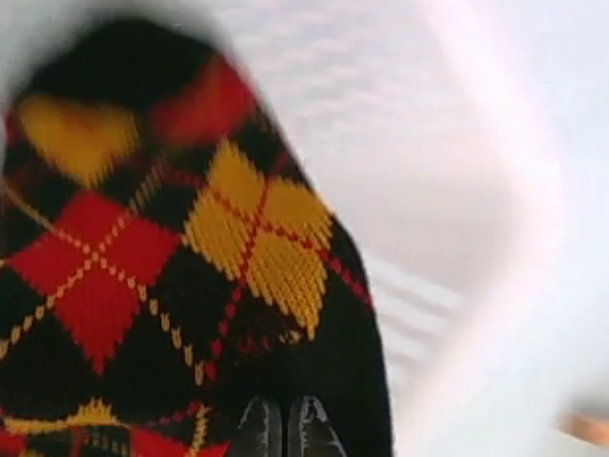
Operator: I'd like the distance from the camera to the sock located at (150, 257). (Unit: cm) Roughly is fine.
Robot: 17 cm
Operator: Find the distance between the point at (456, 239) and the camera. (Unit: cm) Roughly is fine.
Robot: 26 cm
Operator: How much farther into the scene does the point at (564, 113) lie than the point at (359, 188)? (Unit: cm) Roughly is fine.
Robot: 11 cm
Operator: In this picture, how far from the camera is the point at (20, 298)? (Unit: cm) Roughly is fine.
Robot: 18 cm
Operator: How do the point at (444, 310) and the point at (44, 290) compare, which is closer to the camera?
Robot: The point at (44, 290)
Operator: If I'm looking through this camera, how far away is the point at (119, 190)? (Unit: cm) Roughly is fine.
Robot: 18 cm
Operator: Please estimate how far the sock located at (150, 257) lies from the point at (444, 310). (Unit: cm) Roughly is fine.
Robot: 11 cm
